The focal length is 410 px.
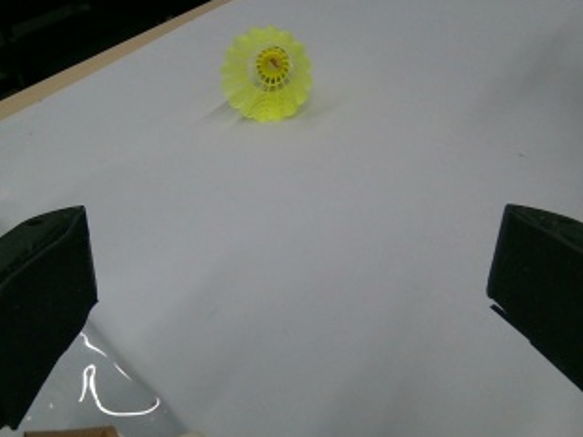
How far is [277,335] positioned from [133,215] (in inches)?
4.69

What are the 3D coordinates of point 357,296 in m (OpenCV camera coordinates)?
(0.030, 0.036, 0.189)

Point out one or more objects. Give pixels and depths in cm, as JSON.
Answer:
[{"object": "shuttlecock", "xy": [270, 73], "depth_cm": 28.9}]

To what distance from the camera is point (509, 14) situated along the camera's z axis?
407 millimetres

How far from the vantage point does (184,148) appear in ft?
0.931

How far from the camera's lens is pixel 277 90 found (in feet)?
0.964

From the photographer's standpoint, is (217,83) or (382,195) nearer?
(382,195)

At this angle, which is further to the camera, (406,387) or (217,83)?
(217,83)

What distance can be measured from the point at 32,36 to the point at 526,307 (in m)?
1.460

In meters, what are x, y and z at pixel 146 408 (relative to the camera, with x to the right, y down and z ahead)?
(-0.058, 0.075, 0.157)

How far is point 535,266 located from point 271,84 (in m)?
0.253

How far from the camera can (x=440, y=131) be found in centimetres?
27.7

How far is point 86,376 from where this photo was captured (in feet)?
0.547

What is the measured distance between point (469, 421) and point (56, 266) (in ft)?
0.482

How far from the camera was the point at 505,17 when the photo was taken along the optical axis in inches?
15.80

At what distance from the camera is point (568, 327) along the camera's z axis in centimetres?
6.3

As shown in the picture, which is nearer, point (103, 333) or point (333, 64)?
point (103, 333)

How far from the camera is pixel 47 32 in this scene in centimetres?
116.3
